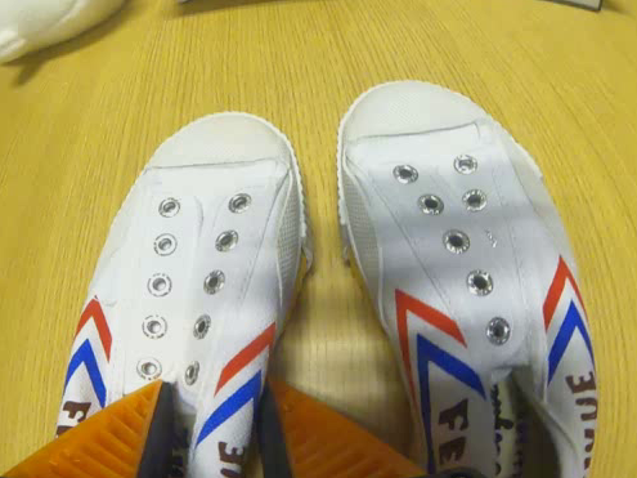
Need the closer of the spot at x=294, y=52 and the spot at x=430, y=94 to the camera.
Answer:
The spot at x=430, y=94
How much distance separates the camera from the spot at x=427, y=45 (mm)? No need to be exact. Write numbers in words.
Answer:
Two hundred fifty-two millimetres
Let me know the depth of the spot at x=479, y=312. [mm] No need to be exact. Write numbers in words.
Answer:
One hundred twenty-four millimetres
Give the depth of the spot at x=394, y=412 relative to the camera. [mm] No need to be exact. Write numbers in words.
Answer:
One hundred sixty-one millimetres
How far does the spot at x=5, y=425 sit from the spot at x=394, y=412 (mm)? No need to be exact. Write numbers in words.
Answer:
Two hundred seven millimetres
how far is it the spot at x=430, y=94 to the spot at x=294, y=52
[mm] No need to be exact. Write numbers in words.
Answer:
One hundred thirty-four millimetres
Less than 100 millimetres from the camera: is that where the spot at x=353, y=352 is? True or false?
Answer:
False
